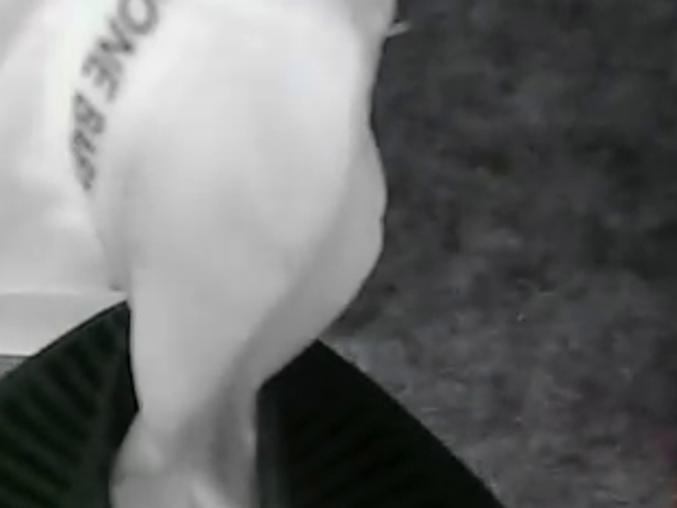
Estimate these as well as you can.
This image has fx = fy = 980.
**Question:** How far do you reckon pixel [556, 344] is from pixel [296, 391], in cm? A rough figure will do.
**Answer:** 4 centimetres

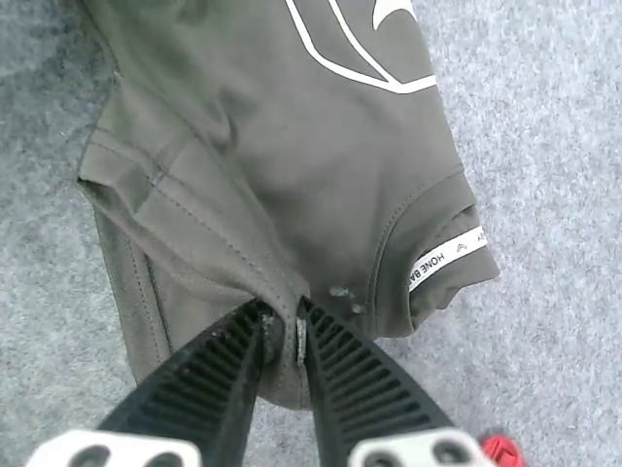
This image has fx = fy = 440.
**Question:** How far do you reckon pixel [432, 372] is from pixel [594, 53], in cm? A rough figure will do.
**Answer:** 23 centimetres

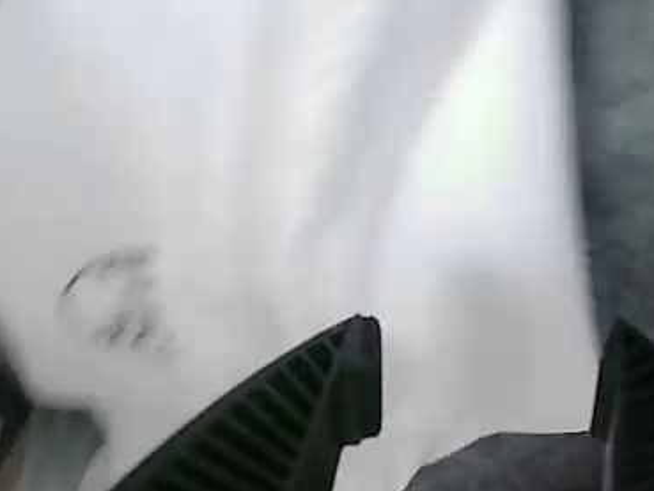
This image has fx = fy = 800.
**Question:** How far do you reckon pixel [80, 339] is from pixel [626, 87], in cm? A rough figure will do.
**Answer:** 14 centimetres

